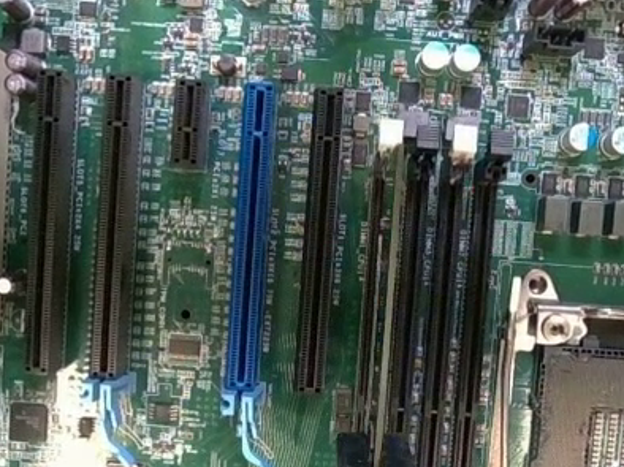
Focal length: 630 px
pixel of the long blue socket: (247, 239)
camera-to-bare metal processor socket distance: 0.19 meters
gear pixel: not in the image
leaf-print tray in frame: false
